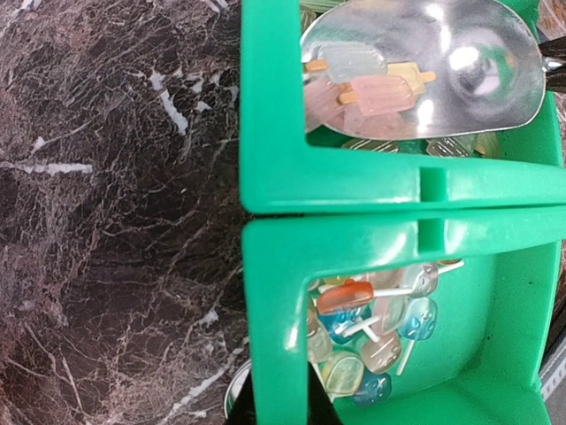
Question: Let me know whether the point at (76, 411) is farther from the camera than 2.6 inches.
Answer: Yes.

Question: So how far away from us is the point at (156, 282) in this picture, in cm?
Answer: 14.9 centimetres.

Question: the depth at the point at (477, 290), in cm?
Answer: 14.7 centimetres.

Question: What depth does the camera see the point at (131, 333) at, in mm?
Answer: 149 millimetres.

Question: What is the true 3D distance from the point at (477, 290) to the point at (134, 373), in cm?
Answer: 20.9 centimetres.

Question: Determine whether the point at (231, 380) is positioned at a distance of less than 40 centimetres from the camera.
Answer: Yes.

